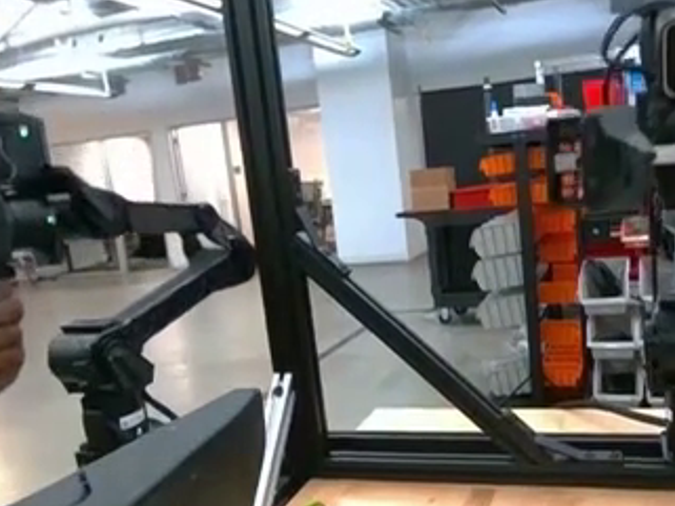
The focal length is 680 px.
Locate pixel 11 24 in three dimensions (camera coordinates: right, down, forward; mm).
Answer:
(-2269, -1601, 5126)

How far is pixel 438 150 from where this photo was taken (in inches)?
190.15

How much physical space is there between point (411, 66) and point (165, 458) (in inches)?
210.31

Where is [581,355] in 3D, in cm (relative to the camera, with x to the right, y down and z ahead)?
(90.2, 38.0, 240.6)

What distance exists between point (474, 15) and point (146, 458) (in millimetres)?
5361

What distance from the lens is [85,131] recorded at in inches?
208.79

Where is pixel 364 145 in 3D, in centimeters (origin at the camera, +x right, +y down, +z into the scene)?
(22.7, -81.5, 528.3)

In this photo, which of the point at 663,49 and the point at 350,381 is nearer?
the point at 663,49

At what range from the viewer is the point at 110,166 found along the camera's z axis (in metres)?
5.261

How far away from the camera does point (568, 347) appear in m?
2.454

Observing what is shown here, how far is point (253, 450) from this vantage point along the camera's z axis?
0.329 ft

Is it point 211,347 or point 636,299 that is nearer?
point 636,299

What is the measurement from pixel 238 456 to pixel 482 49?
5282mm

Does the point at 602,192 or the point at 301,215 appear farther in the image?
the point at 301,215

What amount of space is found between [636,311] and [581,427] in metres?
1.638

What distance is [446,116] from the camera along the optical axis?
15.843 feet

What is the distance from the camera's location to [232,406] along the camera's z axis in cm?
9.6

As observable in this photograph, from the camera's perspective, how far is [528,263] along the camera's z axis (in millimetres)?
2535

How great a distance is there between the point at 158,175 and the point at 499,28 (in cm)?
272.8

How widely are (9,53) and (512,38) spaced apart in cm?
368.7

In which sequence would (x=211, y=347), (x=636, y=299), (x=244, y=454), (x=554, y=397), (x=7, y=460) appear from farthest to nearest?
1. (x=211, y=347)
2. (x=7, y=460)
3. (x=554, y=397)
4. (x=636, y=299)
5. (x=244, y=454)

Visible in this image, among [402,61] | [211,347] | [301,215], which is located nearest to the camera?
[301,215]

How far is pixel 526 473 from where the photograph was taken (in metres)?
0.576
